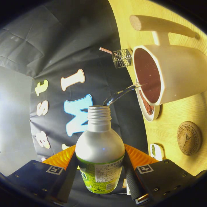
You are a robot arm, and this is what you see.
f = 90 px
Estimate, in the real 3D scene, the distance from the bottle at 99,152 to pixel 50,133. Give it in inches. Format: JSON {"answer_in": 35.1}
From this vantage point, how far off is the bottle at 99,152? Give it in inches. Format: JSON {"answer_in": 3.3}
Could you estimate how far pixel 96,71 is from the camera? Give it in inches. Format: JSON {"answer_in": 29.8}
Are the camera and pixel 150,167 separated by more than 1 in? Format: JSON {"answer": true}
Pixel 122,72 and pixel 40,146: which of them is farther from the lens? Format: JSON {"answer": "pixel 40,146"}
